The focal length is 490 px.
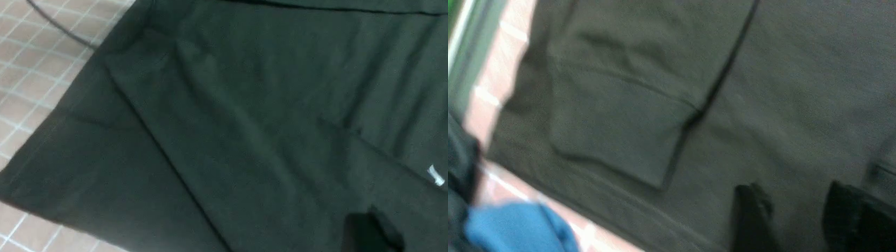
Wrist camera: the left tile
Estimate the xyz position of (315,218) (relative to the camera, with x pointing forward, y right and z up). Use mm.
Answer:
(462, 87, -88)

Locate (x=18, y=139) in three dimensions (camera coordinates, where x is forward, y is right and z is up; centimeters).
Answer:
(60.7, -25.1, -1.6)

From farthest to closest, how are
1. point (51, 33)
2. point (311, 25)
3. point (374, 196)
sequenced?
point (51, 33)
point (311, 25)
point (374, 196)

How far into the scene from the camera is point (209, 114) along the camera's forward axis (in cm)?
56.5

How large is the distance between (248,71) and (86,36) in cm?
25.4

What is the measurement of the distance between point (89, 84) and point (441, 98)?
0.42 m

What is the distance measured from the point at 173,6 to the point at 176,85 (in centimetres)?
15.3

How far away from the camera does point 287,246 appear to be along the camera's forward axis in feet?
1.48

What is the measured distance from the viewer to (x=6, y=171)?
57.7cm

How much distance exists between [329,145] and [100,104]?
28.8cm

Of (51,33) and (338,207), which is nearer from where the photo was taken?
(338,207)

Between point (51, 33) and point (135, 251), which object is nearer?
point (135, 251)

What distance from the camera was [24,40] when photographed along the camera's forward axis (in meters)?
0.72

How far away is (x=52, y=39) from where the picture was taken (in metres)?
0.71

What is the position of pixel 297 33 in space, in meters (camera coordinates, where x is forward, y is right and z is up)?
(0.612, 0.093, 0.118)

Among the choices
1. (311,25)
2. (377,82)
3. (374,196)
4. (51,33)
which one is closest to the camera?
(374,196)

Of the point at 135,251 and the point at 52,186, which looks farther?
the point at 52,186

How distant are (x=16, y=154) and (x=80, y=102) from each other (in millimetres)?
97

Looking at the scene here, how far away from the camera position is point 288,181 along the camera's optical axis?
0.49 meters

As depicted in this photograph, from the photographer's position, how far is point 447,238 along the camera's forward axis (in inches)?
16.85

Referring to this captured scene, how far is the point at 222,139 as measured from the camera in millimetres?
539

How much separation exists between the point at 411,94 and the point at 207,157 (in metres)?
0.23

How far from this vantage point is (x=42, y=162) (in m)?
0.57
